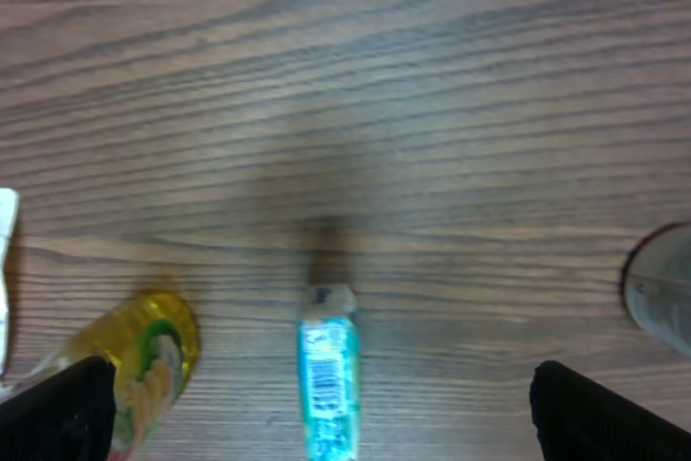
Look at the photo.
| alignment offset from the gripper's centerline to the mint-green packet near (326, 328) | left 0.3 centimetres; down 4.4 centimetres |
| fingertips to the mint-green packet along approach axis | 7.5 centimetres |
